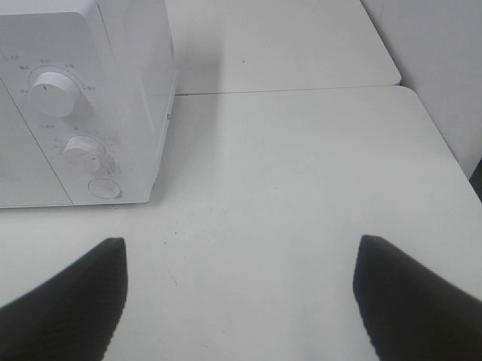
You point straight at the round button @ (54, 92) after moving 152 mm to the left and 17 mm up.
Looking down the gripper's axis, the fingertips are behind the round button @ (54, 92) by 223 mm.
